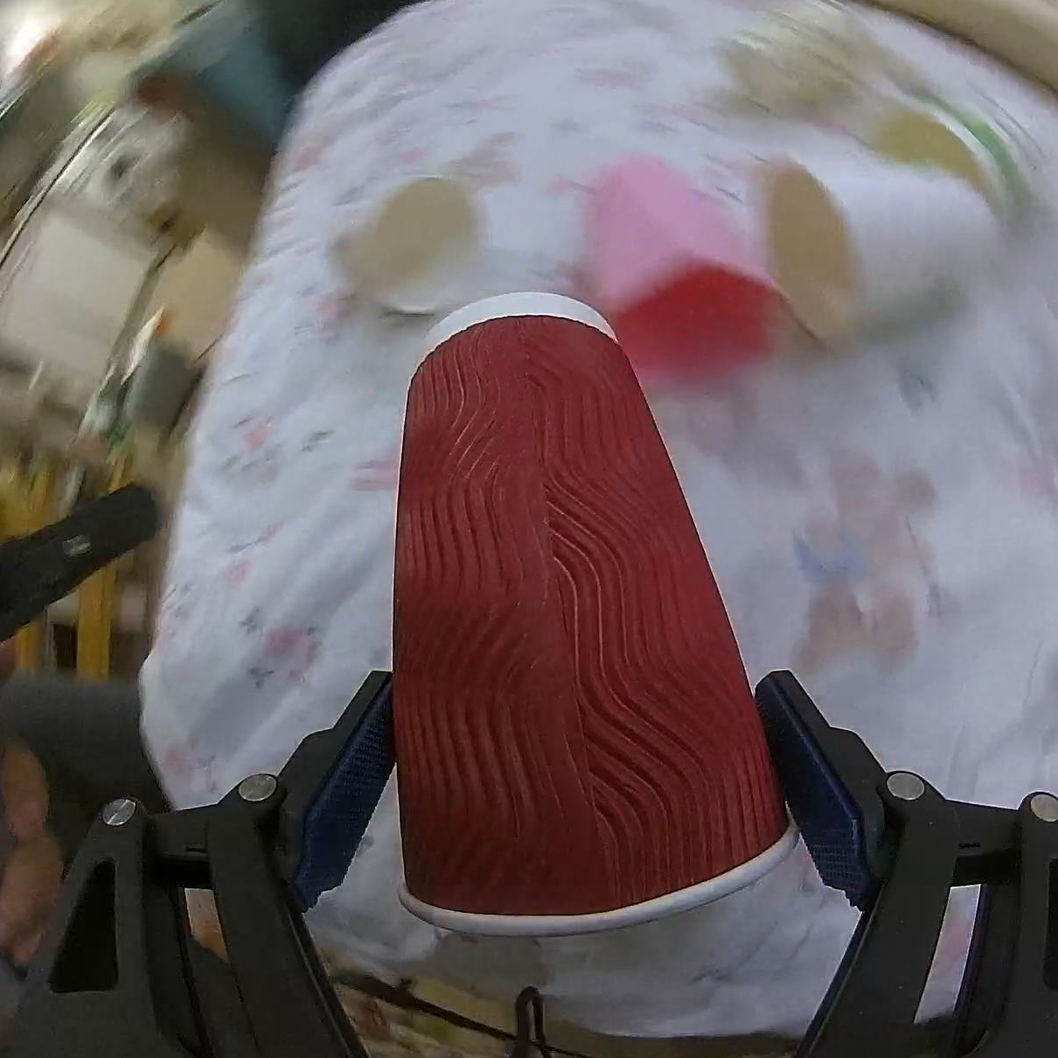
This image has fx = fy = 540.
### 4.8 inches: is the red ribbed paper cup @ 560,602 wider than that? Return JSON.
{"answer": false}

